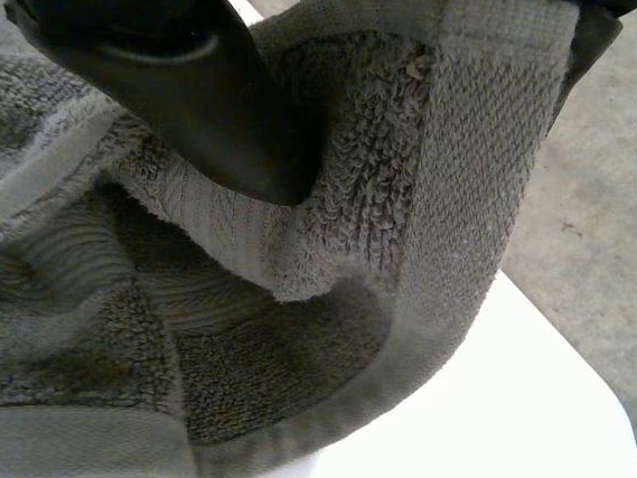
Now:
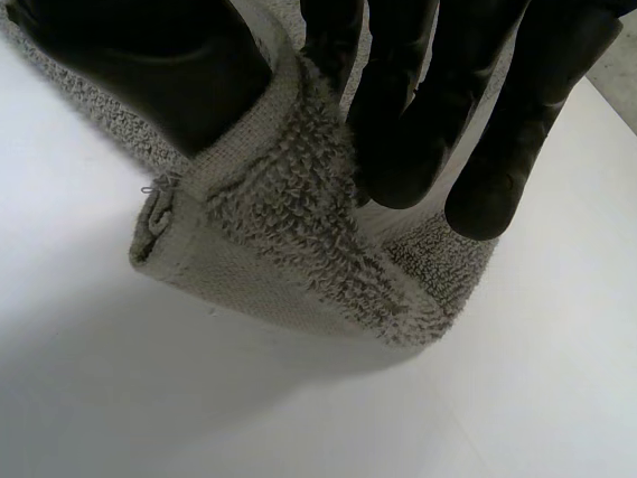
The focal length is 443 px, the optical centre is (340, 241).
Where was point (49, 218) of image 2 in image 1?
out of view
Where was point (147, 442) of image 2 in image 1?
out of view
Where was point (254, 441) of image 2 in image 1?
out of view
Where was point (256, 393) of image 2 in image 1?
out of view
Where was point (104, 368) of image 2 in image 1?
out of view
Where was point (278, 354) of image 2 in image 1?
out of view
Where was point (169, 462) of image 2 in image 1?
out of view
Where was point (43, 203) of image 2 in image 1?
out of view
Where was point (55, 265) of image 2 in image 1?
out of view
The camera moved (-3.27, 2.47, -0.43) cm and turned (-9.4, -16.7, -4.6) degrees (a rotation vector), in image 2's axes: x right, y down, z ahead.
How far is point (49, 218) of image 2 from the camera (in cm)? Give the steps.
Same point in image 1: out of view, so can't triangulate
Depth ≈ 15.2 cm
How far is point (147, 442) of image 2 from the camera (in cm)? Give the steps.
Same point in image 1: out of view, so can't triangulate
Depth ≈ 13.3 cm
